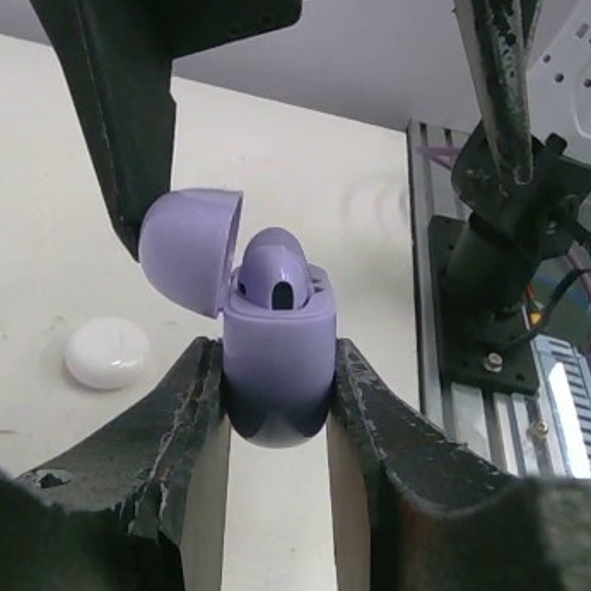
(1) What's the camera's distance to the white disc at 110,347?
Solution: 38.9 centimeters
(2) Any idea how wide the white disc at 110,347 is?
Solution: 4.6 centimeters
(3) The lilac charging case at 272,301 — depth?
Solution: 11.5 centimeters
